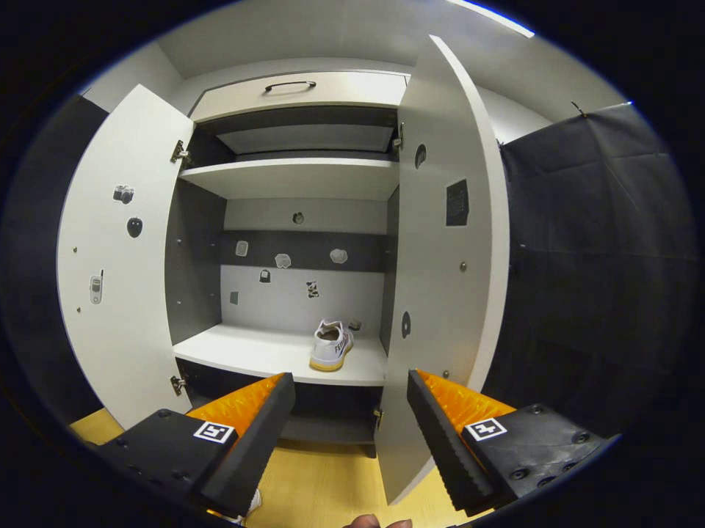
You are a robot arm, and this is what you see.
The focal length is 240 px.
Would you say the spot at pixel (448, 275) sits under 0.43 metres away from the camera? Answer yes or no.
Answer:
Yes
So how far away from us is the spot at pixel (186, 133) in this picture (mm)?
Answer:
Estimated at 343 millimetres.
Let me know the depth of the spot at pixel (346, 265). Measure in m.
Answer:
It's about 0.665 metres away.
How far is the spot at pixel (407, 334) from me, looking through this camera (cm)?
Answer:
28.4 centimetres, roughly.
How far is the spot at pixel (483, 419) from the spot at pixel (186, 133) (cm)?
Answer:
~64.5 centimetres
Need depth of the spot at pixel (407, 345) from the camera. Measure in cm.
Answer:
I'd say 28.2 centimetres.
